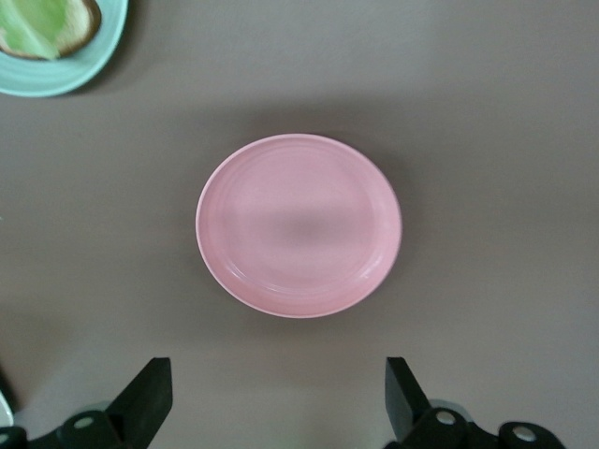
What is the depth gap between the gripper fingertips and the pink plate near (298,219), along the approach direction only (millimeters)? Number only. 212
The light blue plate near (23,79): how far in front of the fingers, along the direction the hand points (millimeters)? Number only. 161
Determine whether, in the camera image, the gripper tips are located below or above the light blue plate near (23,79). below
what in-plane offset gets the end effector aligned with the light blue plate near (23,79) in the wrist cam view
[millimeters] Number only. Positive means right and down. [-229, -177]
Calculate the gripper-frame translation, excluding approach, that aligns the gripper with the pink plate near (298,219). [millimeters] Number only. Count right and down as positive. [5, -53]
